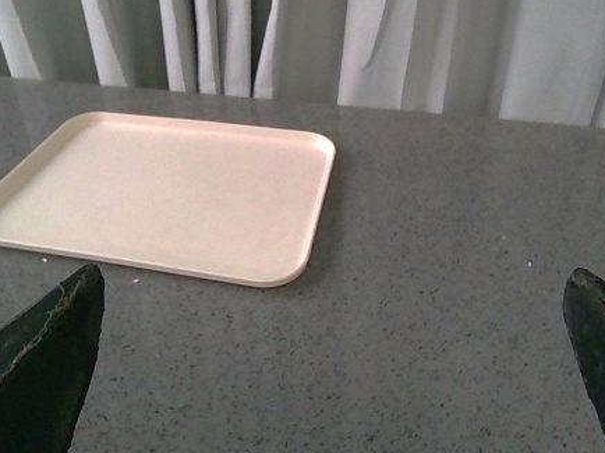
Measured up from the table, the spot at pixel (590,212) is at 0.0 in.
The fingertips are 9.3 in off the table.
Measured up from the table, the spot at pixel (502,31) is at 4.0 in.
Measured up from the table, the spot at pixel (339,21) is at 3.9 in.
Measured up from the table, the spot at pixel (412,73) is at 2.1 in.
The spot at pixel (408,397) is 0.0 in above the table.
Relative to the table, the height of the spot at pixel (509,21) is 4.6 in.
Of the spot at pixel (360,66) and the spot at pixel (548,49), the spot at pixel (360,66) is lower.
